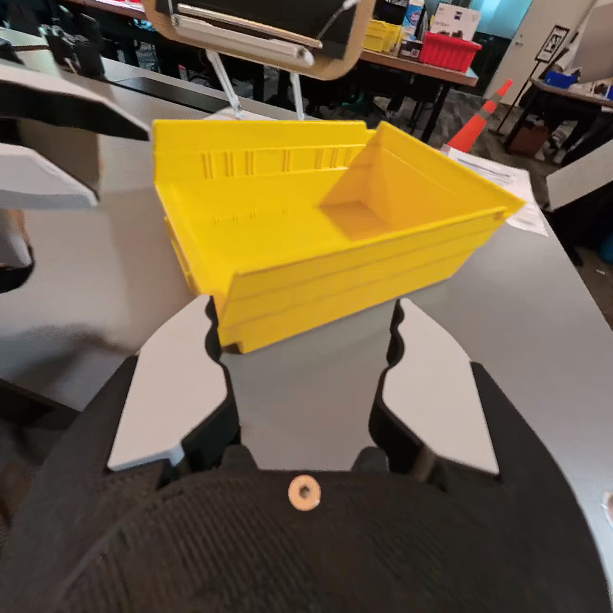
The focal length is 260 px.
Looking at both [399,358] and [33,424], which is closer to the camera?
[399,358]

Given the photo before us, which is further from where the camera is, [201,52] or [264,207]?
[201,52]

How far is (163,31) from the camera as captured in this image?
1.347 ft

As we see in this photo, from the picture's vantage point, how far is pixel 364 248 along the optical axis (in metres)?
0.172

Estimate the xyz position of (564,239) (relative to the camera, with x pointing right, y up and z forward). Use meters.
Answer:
(1.877, 0.486, 1.933)

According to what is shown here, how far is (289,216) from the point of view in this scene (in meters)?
0.352

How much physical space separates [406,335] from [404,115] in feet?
15.802

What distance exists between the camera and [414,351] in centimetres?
9.2

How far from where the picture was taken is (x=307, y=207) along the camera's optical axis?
0.370 metres

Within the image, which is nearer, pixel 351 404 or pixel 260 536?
pixel 260 536

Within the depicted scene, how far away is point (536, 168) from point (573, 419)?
13.958ft

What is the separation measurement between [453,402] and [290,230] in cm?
29.3

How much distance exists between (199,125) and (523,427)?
12.46 inches

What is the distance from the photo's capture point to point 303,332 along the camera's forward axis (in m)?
0.228

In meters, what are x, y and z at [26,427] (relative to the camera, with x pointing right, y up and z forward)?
(-0.180, -0.078, 0.170)

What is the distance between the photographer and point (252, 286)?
14.8 centimetres

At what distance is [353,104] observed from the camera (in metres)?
3.287

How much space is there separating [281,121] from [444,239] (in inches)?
8.37

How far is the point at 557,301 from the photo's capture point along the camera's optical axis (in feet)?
1.074

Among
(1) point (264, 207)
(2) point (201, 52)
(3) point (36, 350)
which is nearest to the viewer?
(3) point (36, 350)

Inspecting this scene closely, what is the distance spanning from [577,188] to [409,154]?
2491 millimetres

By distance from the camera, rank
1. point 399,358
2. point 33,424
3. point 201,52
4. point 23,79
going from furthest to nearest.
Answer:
point 201,52, point 33,424, point 23,79, point 399,358

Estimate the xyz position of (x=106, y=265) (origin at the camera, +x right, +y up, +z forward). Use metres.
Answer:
(-0.191, 0.039, 0.254)
